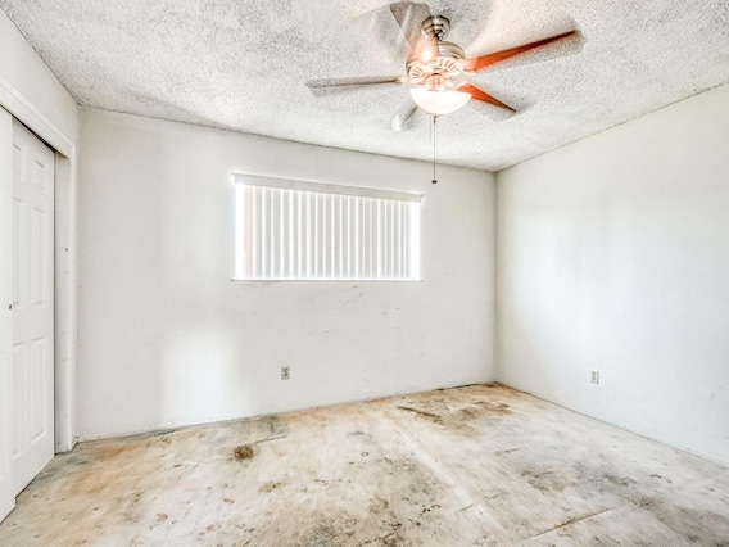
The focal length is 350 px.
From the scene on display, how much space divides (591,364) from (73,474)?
4.06 meters

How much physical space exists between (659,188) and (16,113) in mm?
4248

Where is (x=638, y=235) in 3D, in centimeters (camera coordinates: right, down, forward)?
(226, -31, 276)

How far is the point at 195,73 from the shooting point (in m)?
2.30

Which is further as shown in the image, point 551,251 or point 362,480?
point 551,251

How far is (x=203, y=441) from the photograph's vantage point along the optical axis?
9.04 ft

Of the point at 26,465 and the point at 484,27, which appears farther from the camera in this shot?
the point at 26,465

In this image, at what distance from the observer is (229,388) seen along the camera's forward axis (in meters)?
3.14

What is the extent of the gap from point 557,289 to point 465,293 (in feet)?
3.30

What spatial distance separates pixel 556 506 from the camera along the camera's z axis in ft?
6.12

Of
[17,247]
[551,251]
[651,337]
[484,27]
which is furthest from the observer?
[551,251]

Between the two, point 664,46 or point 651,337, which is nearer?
point 664,46

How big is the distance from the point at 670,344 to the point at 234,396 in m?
3.58

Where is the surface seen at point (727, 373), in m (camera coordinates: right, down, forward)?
(2.44, 0.67, 2.23)

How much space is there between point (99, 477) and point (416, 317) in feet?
9.43

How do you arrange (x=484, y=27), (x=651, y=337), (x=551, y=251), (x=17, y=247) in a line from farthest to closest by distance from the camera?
(x=551, y=251) → (x=651, y=337) → (x=17, y=247) → (x=484, y=27)

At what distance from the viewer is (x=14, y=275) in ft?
6.94

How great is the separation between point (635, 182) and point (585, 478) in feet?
7.55

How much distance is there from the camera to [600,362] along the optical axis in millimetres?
3048

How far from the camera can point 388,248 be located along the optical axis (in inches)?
150

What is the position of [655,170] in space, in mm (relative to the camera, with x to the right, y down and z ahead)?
(2297, -815, 2637)

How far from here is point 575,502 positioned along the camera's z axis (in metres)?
1.90

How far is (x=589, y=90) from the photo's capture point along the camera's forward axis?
2358 mm
